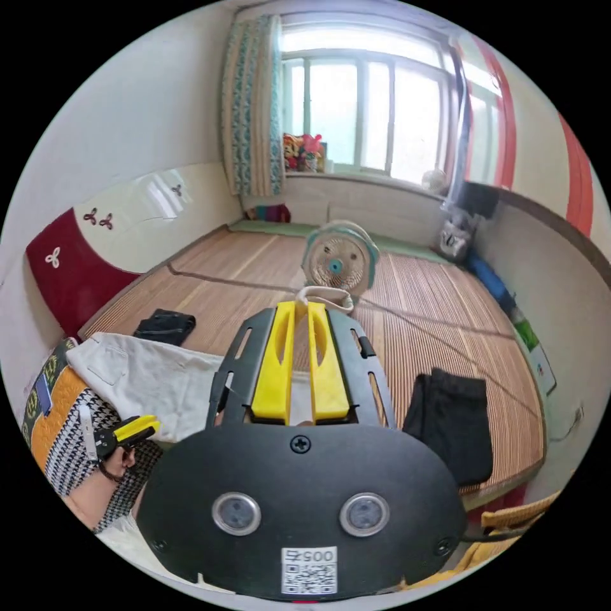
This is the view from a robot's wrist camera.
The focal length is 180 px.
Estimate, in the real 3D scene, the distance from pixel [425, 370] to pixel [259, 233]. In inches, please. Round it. approx. 55 inches
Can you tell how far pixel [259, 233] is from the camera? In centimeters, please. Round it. approx. 134 centimeters
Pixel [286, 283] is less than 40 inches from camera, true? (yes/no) yes
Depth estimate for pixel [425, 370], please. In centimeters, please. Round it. approx. 49 centimeters
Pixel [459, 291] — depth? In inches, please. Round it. approx. 32 inches
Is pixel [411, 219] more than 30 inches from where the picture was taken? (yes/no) yes
